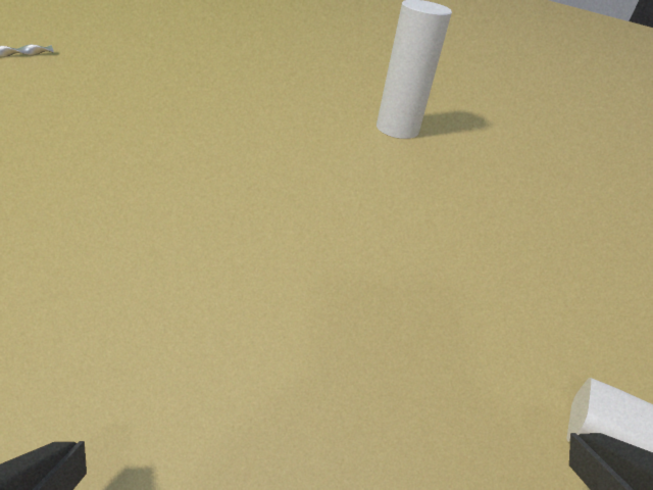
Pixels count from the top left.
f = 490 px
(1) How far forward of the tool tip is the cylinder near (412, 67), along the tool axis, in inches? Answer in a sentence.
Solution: Along the gripper's pointing direction, the cylinder near (412, 67) lies ahead of the fingertips by 5.7 in.
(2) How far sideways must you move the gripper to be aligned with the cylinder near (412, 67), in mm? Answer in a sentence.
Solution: The left/right displacement of the cylinder near (412, 67) relative to the tool tip is 40 mm right.
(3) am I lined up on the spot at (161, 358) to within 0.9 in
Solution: no
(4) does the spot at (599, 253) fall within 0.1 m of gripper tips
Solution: no
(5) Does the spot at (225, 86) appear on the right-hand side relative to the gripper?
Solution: no
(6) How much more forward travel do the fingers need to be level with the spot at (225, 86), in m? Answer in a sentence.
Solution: Looking down the gripper's axis, the fingertips are behind the spot at (225, 86) by 0.190 m.
